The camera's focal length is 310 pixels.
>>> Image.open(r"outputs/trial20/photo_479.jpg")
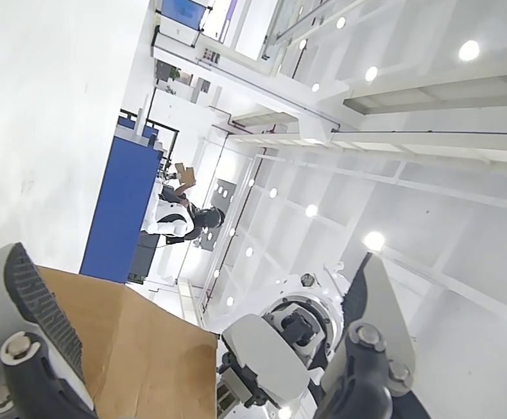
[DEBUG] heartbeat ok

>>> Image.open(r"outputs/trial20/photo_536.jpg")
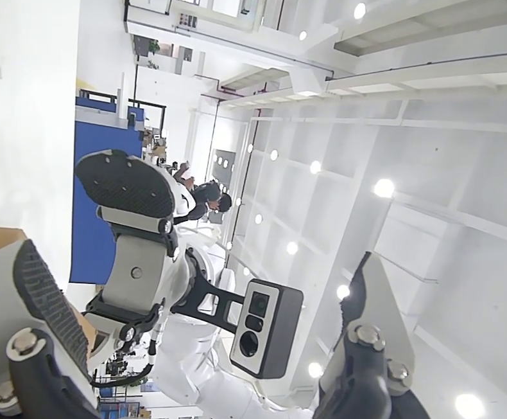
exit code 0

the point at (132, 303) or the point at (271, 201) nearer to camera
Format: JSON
{"answer": "point at (132, 303)"}

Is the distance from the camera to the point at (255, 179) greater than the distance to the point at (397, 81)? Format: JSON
{"answer": true}

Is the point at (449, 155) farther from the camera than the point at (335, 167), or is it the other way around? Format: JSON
{"answer": "point at (335, 167)"}

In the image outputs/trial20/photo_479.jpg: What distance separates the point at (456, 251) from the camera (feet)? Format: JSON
{"answer_ft": 23.6}

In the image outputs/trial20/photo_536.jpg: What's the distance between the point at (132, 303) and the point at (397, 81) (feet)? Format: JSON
{"answer_ft": 23.6}

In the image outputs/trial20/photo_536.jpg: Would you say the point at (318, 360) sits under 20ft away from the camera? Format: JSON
{"answer": false}

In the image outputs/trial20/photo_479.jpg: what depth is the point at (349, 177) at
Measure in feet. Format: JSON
{"answer_ft": 28.3}

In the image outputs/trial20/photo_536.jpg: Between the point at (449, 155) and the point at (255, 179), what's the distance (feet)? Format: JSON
{"answer_ft": 16.4}

